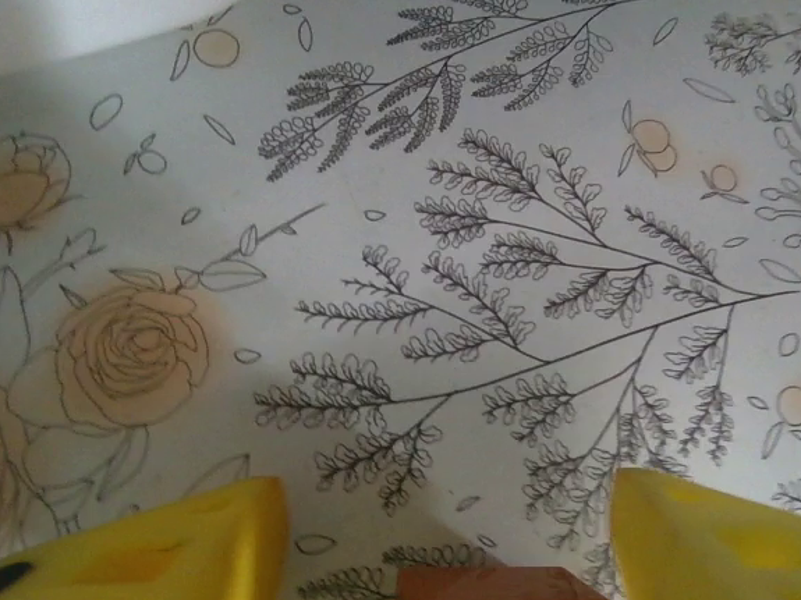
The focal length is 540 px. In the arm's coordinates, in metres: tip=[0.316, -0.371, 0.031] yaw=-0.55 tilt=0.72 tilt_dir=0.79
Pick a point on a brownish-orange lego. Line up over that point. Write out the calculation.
Brownish-orange lego: pixel (503, 599)
Where the gripper would land: (436, 493)
Offset right in the image ≈ 0.007 m
Offset up in the image ≈ -0.013 m
Image right, in the arm's axes = (cos(yaw), sin(yaw)) = (cos(-0.55), sin(-0.55)) = (0.853, -0.523)
Image up, in the arm's axes = (-sin(yaw), cos(yaw)) = (0.523, 0.853)
Move = offset right * image right + offset up * image up = 0.007 * (0.853, -0.523) + (-0.013) * (0.523, 0.853) = (-0.001, -0.015) m
Goal = tip + move = (0.316, -0.371) + (-0.001, -0.015) = (0.315, -0.386) m
Length of the move = sqrt((-0.001)^2 + (-0.015)^2) = 0.015 m
Lined up before the move (within 0.02 m)? 0.015 < 0.02, so yes
